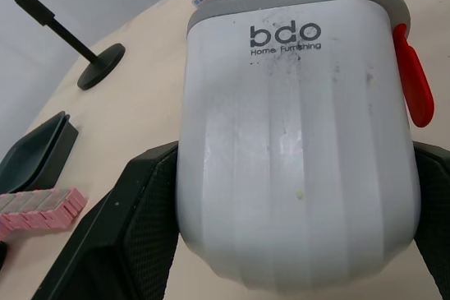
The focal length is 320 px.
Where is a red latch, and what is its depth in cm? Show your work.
Location: (415, 89)
Opposite edges: (395, 28), (427, 124)
Size in the image = √((427 - 395)² + (124 - 28)²) = 101 px
Actual size ≈ 3.0 cm
Distance from the camera = focal length × actual size / size in the image = 320 × 3.0 / 101 = 9.5 cm
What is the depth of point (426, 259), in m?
0.081
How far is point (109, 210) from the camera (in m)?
0.064
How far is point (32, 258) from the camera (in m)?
0.259
